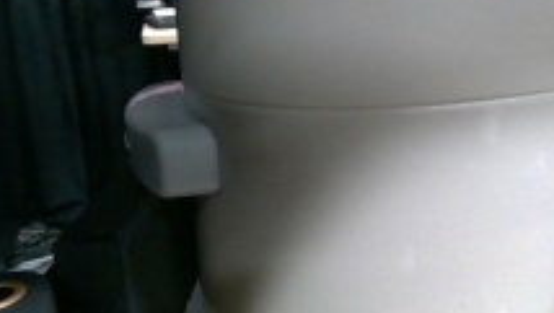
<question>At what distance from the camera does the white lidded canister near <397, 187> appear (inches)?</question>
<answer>About 2.7 in</answer>
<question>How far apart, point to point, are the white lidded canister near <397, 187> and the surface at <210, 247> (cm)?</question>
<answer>About 3.0 cm</answer>
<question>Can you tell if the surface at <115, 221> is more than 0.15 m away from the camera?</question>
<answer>No</answer>
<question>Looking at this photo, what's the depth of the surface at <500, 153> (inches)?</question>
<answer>About 2.7 in</answer>
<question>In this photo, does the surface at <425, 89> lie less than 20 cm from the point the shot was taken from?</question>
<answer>Yes</answer>
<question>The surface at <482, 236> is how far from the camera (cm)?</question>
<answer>About 7.1 cm</answer>
